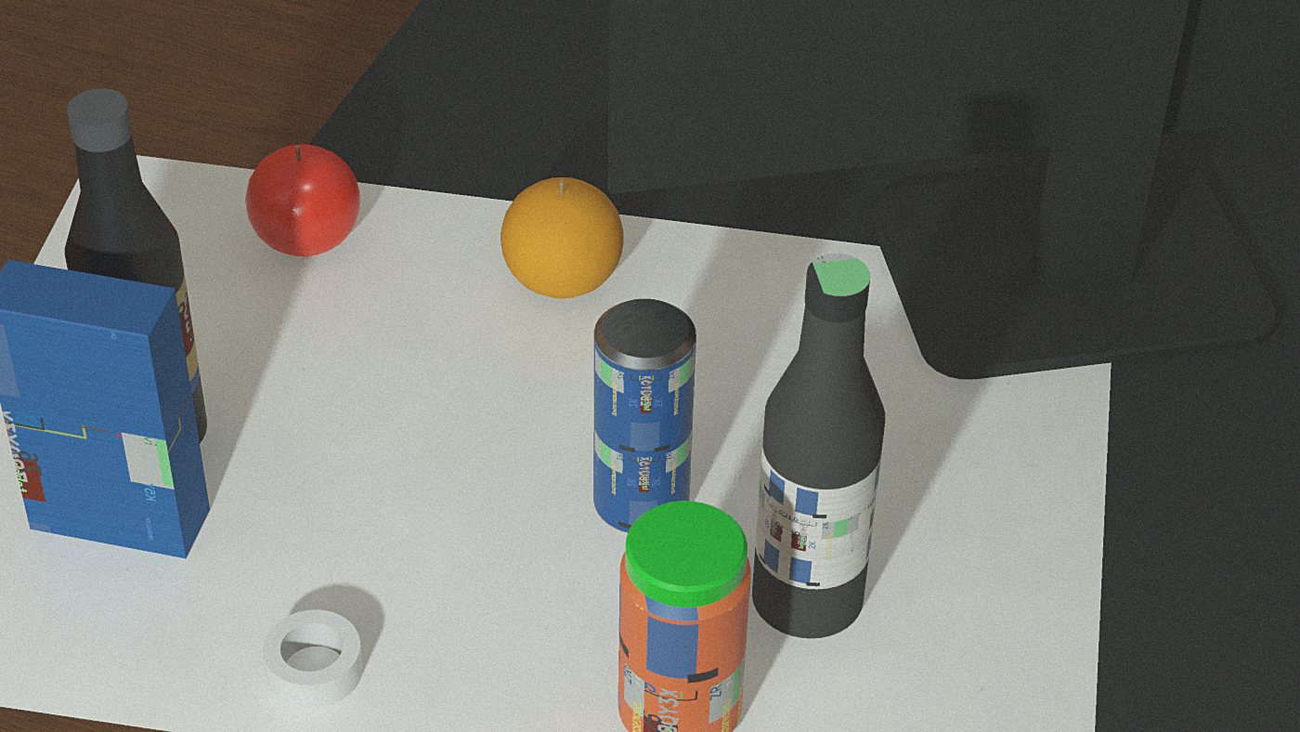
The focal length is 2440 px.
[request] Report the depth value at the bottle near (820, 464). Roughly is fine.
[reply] ~1.2m.
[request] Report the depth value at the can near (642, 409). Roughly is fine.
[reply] ~1.3m.
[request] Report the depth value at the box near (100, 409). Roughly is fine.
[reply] ~1.2m.
